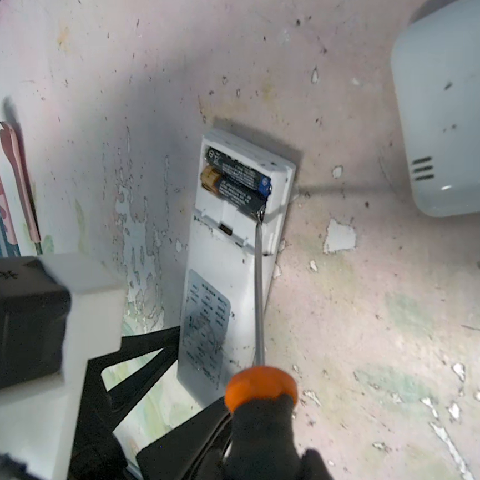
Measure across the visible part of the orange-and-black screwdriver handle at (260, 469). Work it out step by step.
True size ≈ 1.6 cm
Endpoints: (223, 469), (301, 469)
Size in pixels = 301 − 223 = 78 px
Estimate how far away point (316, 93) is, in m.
0.149
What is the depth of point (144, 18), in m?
0.212
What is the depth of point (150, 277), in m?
0.276
